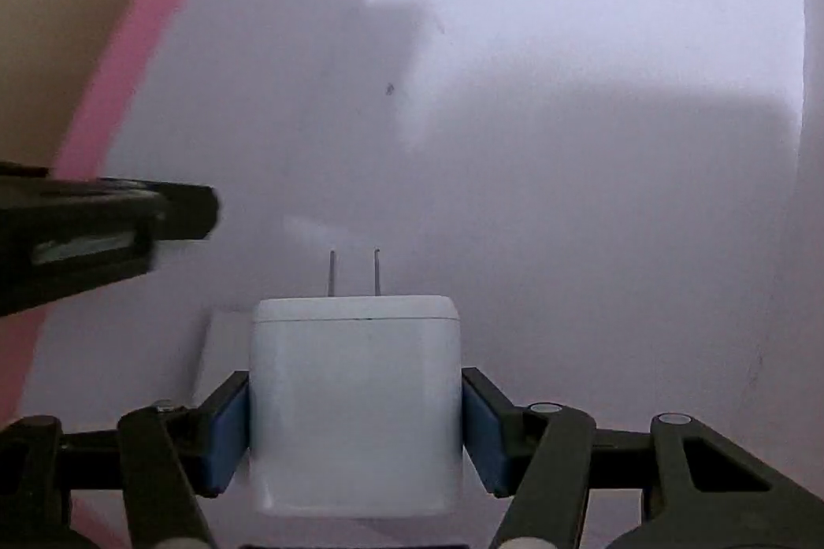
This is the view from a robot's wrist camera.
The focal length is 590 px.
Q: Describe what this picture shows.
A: A black gripper with blue pads holds a white two-prong plug adapter over a pale surface with a pink edge, and another dark object juts in from the left.
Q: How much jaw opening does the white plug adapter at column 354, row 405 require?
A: ~4.5 centimeters
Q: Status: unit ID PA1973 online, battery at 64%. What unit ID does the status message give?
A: The unit ID is PA1973.
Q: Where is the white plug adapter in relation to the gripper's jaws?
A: The white plug adapter is held between the gripper's two jaws.
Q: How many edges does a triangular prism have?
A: A triangular prism has nine edges.
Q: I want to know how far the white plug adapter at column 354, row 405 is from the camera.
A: ~12.0 centimeters
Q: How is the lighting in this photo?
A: Dim, with soft shadows
